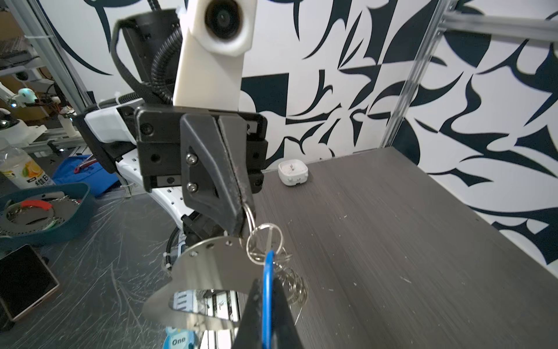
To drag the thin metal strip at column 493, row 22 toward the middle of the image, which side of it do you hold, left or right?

Left

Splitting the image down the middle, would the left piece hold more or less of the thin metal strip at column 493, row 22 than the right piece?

Less

